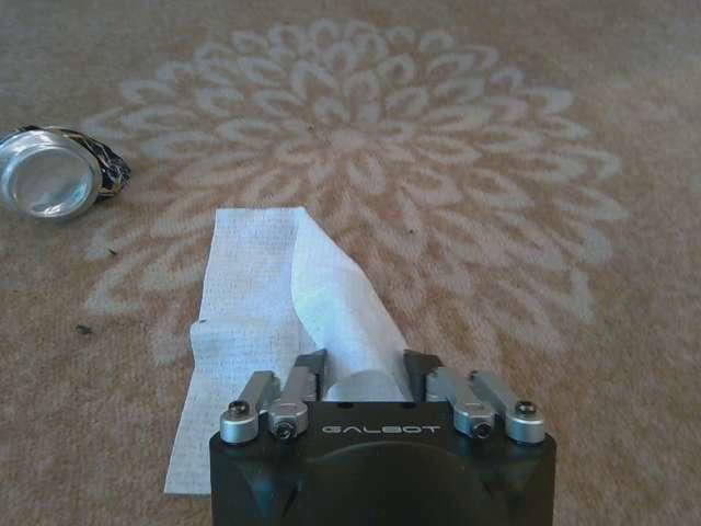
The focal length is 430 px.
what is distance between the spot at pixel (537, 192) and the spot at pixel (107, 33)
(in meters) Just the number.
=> 0.482
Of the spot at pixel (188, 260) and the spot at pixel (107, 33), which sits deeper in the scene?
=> spot at pixel (107, 33)
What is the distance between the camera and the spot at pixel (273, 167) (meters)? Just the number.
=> 0.352
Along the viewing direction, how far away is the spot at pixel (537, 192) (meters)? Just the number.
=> 0.343
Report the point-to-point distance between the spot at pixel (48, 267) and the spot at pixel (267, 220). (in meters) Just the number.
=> 0.151
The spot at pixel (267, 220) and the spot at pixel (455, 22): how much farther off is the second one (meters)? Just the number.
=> 0.205
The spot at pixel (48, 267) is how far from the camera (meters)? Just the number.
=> 0.287
